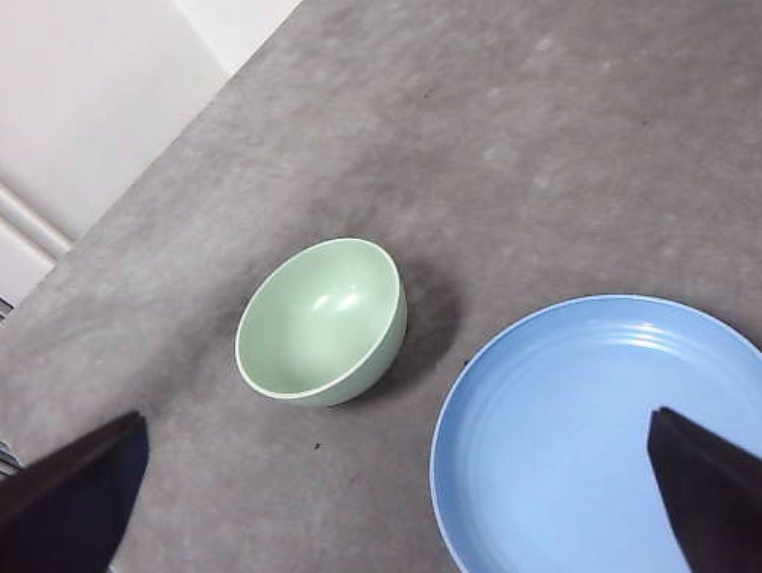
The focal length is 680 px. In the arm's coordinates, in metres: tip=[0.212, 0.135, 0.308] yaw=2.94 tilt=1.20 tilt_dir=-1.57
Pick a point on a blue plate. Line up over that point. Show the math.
Blue plate: pixel (553, 520)
Going straight down, the gripper lands: below the image
Offset right in the image ≈ -0.038 m
Offset up in the image ≈ 0.103 m
Image right, in the arm's axes = (cos(yaw), sin(yaw)) = (cos(2.94), sin(2.94)) = (-0.980, 0.200)
Image up, in the arm's axes = (-sin(yaw), cos(yaw)) = (-0.200, -0.980)
Move = offset right × image right + offset up × image up = -0.038 × (-0.980, 0.200) + 0.103 × (-0.200, -0.980) = (0.017, -0.109) m
Target = tip + move = (0.212, 0.135) + (0.017, -0.109) = (0.229, 0.026) m
Distance to move = √(0.017² + (-0.109)²) = 0.110 m
Lined up to begin with (within 0.02 m)? 0.110 ≥ 0.02, so no
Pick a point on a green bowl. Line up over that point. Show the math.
Green bowl: pixel (322, 326)
Going straight down, the gripper lands: below the image
Offset right in the image ≈ -0.196 m
Offset up in the image ≈ 0.289 m
Image right, in the arm's axes = (cos(yaw), sin(yaw)) = (cos(2.94), sin(2.94)) = (-0.980, 0.200)
Image up, in the arm's axes = (-sin(yaw), cos(yaw)) = (-0.200, -0.980)
Move = offset right × image right + offset up × image up = -0.196 × (-0.980, 0.200) + 0.289 × (-0.200, -0.980) = (0.134, -0.322) m
Target = tip + move = (0.212, 0.135) + (0.134, -0.322) = (0.346, -0.187) m
Distance to move = √(0.134² + (-0.322)²) = 0.349 m
Lined up to begin with (within 0.02 m)? 0.349 ≥ 0.02, so no
